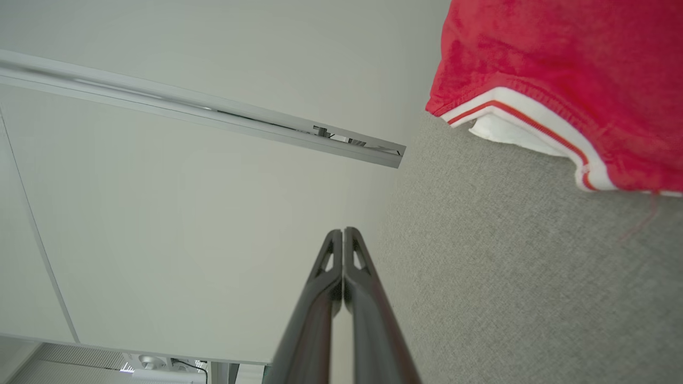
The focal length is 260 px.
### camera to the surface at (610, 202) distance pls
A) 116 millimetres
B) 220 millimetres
A)

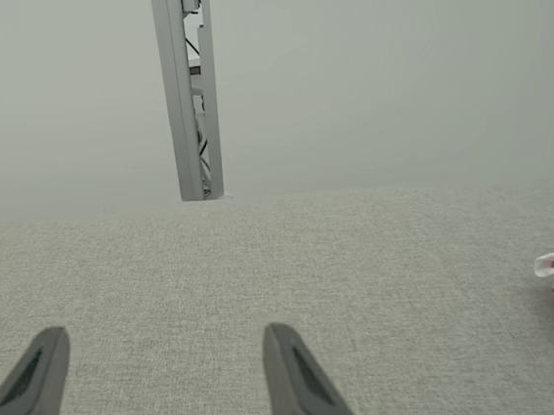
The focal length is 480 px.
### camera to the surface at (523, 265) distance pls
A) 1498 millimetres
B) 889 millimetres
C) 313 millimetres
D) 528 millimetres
C)

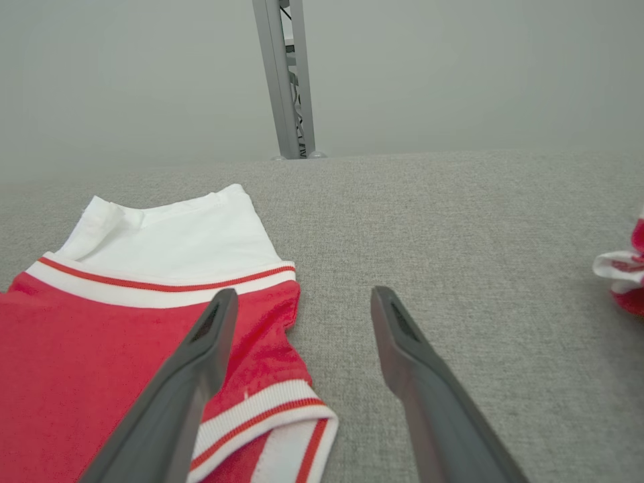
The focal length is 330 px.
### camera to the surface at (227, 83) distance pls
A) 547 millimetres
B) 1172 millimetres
A)

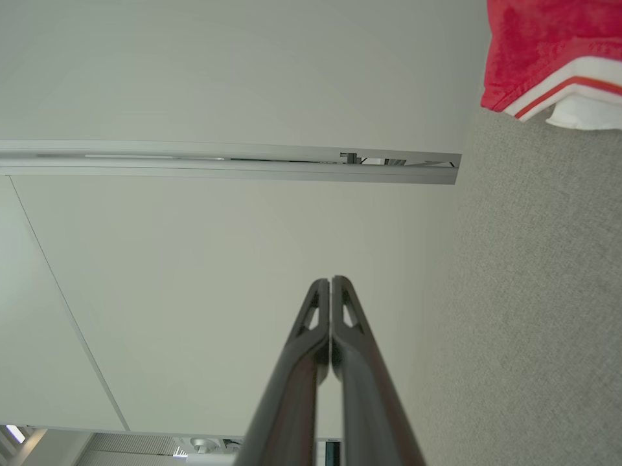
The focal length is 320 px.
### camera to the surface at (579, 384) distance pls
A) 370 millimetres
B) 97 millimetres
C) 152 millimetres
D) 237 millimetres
C)

